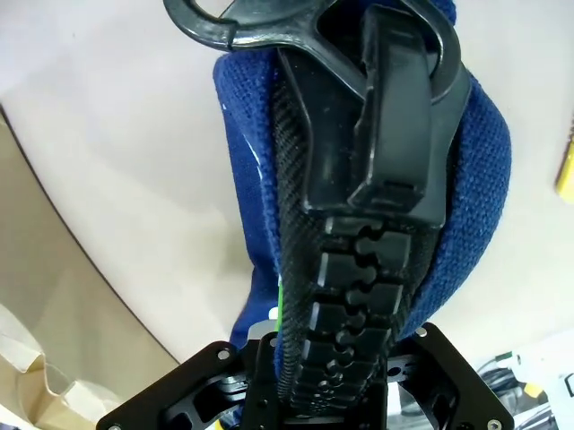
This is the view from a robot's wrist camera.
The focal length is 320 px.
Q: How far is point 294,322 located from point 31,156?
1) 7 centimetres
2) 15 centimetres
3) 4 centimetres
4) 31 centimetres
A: 2
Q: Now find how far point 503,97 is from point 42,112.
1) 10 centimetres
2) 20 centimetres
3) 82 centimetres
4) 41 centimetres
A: 2
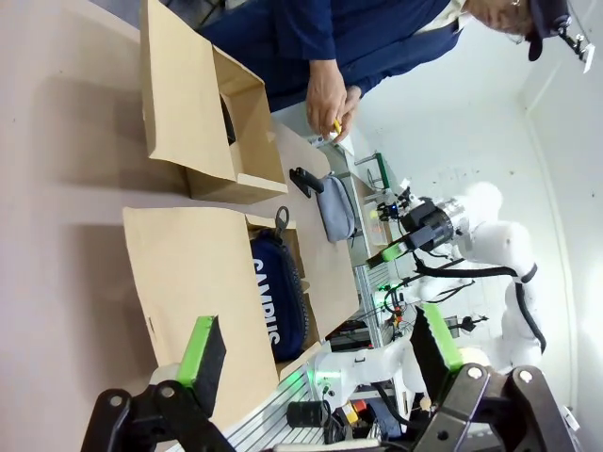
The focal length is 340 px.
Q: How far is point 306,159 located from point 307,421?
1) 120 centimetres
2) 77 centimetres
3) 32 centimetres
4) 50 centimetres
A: 2
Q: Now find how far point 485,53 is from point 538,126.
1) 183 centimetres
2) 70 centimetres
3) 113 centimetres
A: 3
